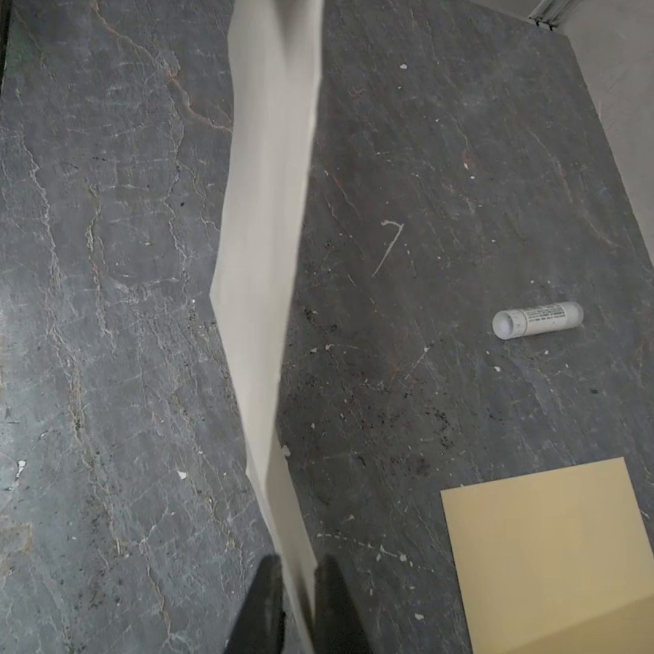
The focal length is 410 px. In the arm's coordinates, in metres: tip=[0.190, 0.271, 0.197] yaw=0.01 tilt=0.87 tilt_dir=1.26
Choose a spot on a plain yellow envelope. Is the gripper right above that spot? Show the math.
Plain yellow envelope: pixel (569, 607)
Where the gripper would land: (190, 525)
Error right in the image ≈ 0.306 m
Error up in the image ≈ -0.065 m
Image right, in the arm's axes = (cos(yaw), sin(yaw)) = (cos(0.01), sin(0.01)) = (1.000, 0.010)
Image up, in the arm's axes = (-sin(yaw), cos(yaw)) = (-0.010, 1.000)
Move = error right × image right + error up × image up = 0.306 × (1.000, 0.010) + (-0.065) × (-0.010, 1.000) = (0.307, -0.062) m
Target = tip + move = (0.190, 0.271) + (0.307, -0.062) = (0.497, 0.209) m
Length of the move = √(0.307² + (-0.062)²) = 0.313 m
Lined up (within 0.02 m)? 0.313 ≥ 0.02, so no
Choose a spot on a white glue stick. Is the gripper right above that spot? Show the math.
White glue stick: pixel (532, 320)
Where the gripper would land: (190, 525)
Error right in the image ≈ 0.294 m
Error up in the image ≈ 0.158 m
Image right, in the arm's axes = (cos(yaw), sin(yaw)) = (cos(0.01), sin(0.01)) = (1.000, 0.010)
Image up, in the arm's axes = (-sin(yaw), cos(yaw)) = (-0.010, 1.000)
Move = error right × image right + error up × image up = 0.294 × (1.000, 0.010) + 0.158 × (-0.010, 1.000) = (0.292, 0.161) m
Target = tip + move = (0.190, 0.271) + (0.292, 0.161) = (0.482, 0.432) m
Length of the move = √(0.292² + 0.161²) = 0.333 m
Lined up (within 0.02 m)? 0.333 ≥ 0.02, so no
